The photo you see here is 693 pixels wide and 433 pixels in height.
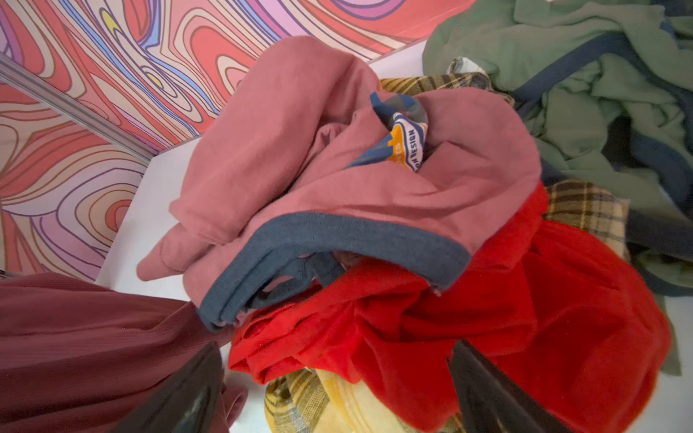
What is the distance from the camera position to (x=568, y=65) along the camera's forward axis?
20.0 centimetres

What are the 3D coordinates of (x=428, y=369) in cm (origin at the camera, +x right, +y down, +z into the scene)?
(4.7, 7.0, 11.8)

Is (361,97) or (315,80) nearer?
(315,80)

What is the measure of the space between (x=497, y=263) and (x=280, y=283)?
13.5 centimetres

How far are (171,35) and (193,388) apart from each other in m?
0.577

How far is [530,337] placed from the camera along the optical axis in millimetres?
123

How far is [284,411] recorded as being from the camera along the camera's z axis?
0.193 metres

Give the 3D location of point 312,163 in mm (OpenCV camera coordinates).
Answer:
(-15, -35, 175)

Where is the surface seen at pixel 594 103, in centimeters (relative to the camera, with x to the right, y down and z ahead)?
(21.6, -8.7, 19.9)

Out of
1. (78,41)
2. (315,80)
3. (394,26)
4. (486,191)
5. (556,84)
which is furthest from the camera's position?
(78,41)

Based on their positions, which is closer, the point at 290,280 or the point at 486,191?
the point at 486,191

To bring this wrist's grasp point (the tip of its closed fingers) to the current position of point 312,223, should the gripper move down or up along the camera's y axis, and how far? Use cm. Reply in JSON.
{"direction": "up", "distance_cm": 4.7}

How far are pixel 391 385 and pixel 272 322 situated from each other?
0.085 m

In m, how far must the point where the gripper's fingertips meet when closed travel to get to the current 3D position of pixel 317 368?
0.110

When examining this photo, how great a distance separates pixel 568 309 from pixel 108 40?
2.453ft

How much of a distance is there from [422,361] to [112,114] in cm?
87.7

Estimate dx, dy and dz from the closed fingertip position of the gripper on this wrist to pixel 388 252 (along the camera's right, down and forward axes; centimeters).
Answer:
(2.6, -3.5, 1.4)

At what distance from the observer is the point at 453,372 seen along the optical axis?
9.4 cm

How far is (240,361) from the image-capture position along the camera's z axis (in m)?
0.187

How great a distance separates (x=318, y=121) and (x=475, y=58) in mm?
189

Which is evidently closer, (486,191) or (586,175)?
(486,191)

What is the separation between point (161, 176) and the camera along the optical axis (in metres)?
0.627

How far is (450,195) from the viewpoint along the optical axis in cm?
12.4

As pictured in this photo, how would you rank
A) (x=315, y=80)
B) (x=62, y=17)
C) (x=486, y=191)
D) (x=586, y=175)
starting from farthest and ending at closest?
1. (x=62, y=17)
2. (x=586, y=175)
3. (x=315, y=80)
4. (x=486, y=191)

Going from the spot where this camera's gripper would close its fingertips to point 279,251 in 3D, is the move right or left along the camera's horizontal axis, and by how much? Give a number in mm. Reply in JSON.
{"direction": "left", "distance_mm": 31}

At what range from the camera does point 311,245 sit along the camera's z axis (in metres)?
0.134

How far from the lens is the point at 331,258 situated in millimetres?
150
